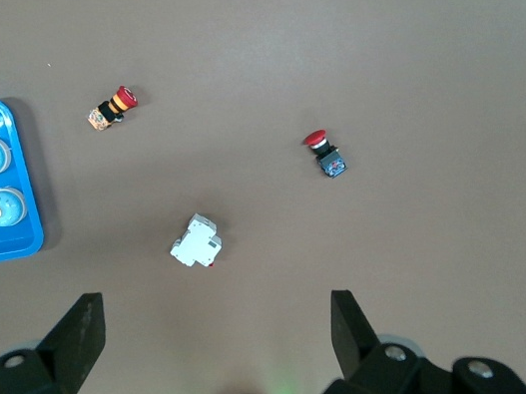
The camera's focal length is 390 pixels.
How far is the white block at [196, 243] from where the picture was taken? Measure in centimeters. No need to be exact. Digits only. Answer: 65
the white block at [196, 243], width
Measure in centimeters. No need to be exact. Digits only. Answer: 7
